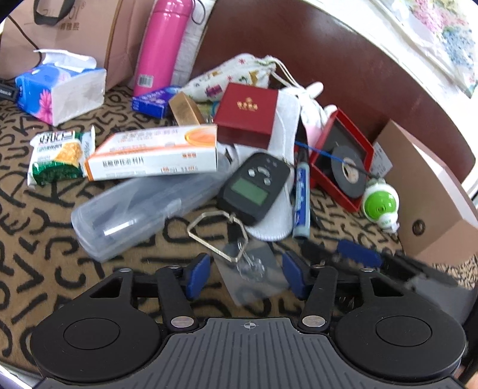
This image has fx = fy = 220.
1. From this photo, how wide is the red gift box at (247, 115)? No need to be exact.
7 cm
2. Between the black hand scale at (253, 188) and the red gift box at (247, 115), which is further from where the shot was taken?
the red gift box
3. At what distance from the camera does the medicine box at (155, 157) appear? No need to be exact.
16 cm
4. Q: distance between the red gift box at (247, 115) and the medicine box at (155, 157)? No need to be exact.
13 cm
